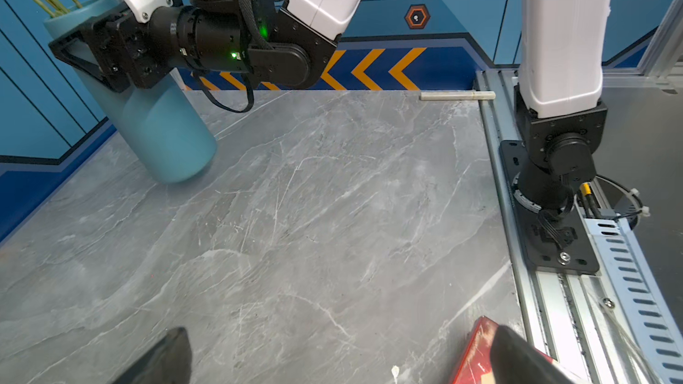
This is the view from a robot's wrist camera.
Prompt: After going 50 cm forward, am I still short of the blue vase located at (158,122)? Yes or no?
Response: no

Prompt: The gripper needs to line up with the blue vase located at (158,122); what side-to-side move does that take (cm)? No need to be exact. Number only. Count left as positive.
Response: 22

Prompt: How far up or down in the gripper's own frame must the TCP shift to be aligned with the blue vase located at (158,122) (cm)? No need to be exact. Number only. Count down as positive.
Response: 4

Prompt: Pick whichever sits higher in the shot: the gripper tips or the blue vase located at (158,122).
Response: the blue vase located at (158,122)

